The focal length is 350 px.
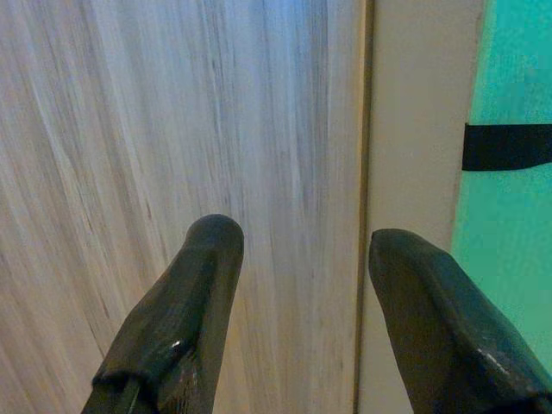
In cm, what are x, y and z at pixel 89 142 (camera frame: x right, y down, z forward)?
(-16.5, -5.7, 30.4)

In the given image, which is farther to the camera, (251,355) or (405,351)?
(251,355)

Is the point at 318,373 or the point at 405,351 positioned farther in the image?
the point at 318,373

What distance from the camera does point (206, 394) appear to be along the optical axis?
0.067 m

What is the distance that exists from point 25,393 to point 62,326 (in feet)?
0.446

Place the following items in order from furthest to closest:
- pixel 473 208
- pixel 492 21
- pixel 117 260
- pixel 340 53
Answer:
pixel 117 260 > pixel 340 53 > pixel 473 208 > pixel 492 21

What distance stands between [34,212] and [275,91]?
257 mm

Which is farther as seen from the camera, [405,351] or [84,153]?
[84,153]

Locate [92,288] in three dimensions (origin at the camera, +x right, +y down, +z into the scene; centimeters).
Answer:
(-19.7, 8.6, 37.1)

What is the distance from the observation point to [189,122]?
0.298 metres

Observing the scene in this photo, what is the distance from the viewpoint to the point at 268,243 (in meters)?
0.349

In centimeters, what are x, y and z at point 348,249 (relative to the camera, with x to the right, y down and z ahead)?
(7.2, 4.3, 35.3)

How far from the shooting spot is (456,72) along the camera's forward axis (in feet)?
0.456

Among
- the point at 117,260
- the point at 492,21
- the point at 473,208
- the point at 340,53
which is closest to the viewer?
the point at 492,21

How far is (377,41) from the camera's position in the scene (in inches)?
10.71

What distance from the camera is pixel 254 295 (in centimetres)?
37.6

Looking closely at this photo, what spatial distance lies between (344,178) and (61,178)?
25.9 centimetres

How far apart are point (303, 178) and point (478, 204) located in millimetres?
185

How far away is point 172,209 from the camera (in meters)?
0.331

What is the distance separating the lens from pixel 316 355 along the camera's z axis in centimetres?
41.3

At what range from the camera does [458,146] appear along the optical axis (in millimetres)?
141

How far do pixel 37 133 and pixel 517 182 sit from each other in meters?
0.350

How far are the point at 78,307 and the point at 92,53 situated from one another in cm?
26.6
